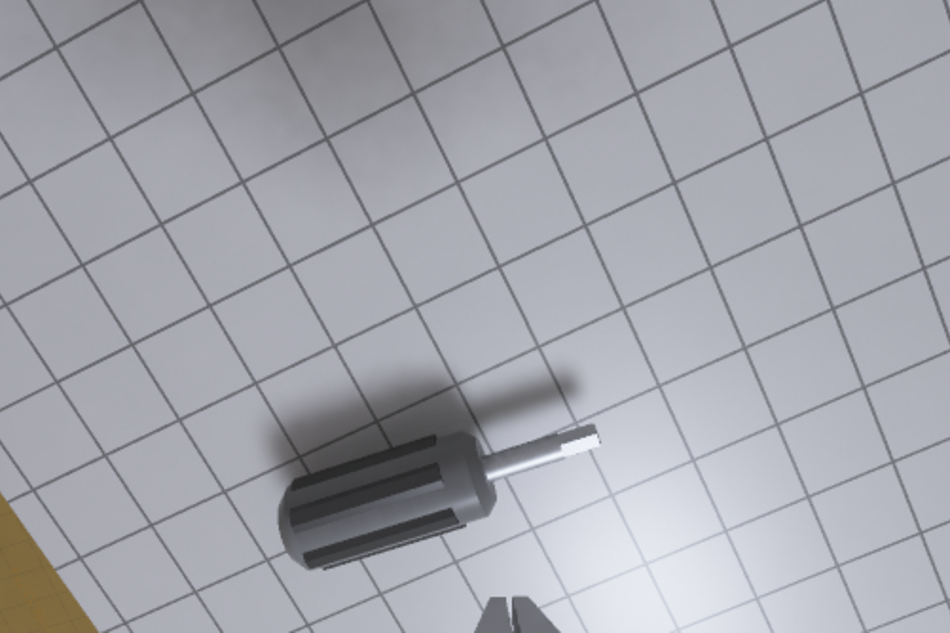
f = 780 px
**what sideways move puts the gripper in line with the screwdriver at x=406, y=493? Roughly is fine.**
2 centimeters to the left.

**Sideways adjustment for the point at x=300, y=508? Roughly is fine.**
5 centimeters to the left.

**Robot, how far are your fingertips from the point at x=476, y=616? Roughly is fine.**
11 centimeters.

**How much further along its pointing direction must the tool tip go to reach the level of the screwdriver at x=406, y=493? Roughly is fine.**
6 centimeters.

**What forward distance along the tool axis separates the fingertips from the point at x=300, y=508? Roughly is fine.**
7 centimeters.

